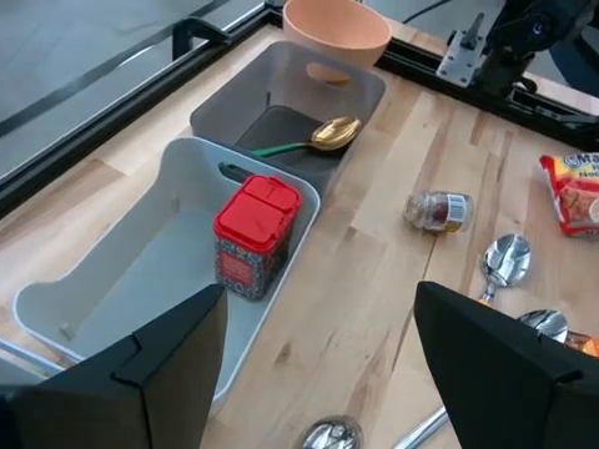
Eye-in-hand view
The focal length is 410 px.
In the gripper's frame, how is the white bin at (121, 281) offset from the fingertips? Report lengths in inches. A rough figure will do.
6 inches to the left; 4 inches down; 8 inches forward

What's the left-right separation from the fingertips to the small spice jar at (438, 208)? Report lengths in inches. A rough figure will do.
6 inches to the right

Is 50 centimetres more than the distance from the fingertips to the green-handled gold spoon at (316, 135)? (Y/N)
Y

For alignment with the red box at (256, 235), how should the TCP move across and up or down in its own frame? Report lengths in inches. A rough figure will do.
1 inch to the left; 2 inches down

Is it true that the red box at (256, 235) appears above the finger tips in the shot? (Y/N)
Y

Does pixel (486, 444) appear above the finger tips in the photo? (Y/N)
N

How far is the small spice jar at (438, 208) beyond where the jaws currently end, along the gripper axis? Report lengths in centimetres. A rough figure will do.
29 centimetres

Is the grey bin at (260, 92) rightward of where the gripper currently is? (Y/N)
N

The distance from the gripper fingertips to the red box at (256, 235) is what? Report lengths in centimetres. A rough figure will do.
18 centimetres

